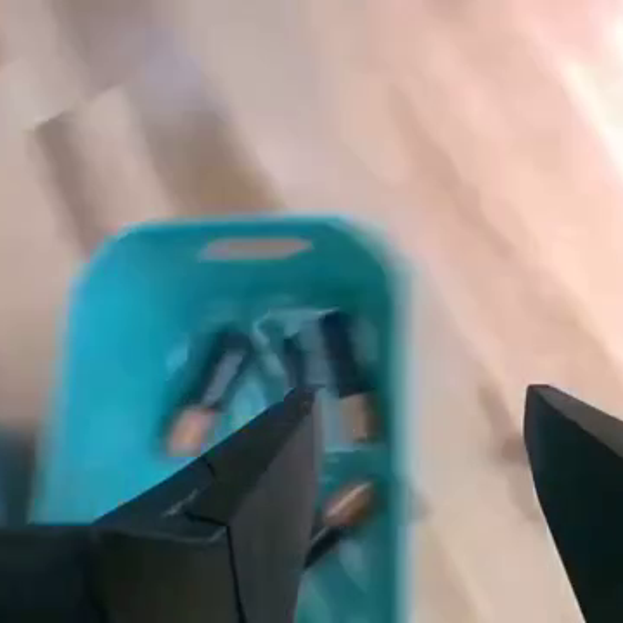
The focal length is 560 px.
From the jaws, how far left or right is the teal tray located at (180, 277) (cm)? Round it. 8 left
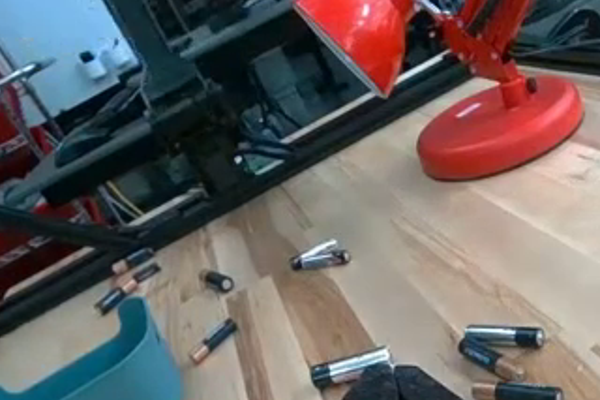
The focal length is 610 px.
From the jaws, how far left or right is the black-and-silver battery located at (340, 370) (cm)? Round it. 1 left
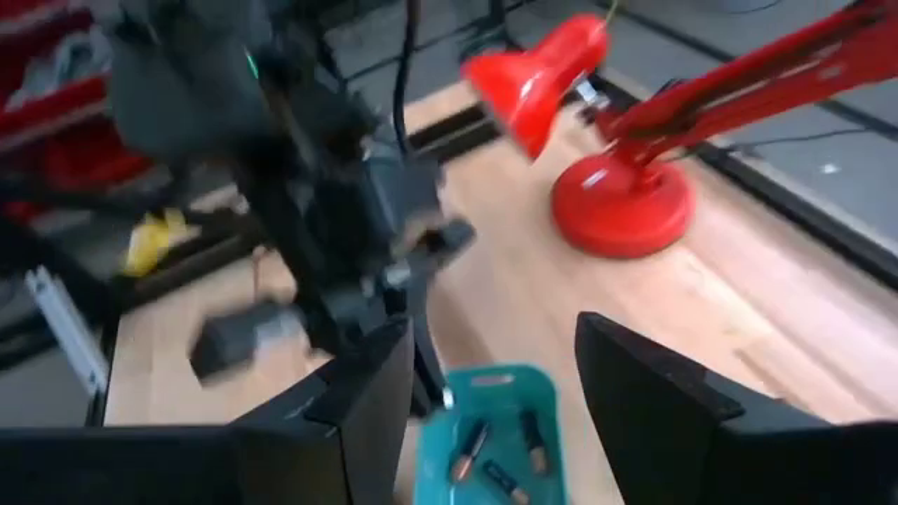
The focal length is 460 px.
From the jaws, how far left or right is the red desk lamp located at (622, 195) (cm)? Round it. 16 right
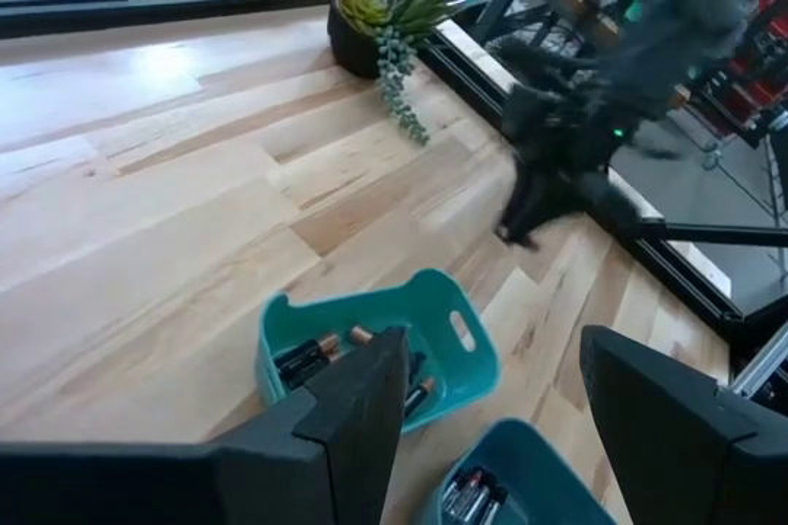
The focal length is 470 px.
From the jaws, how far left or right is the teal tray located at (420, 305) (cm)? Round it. 4 left
